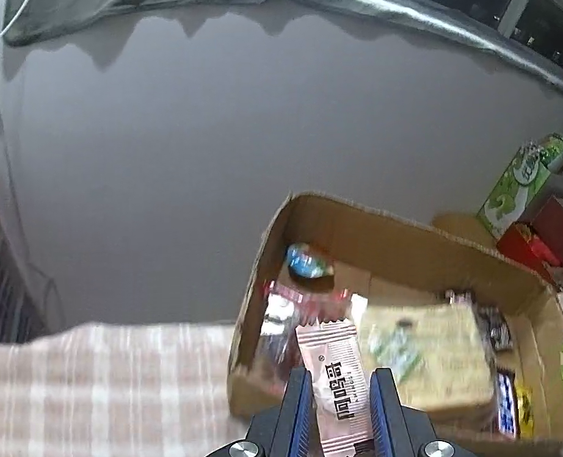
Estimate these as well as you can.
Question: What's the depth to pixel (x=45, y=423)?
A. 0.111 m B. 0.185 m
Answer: B

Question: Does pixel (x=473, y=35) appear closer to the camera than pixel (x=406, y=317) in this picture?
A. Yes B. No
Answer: B

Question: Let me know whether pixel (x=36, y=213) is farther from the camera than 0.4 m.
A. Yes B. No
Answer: A

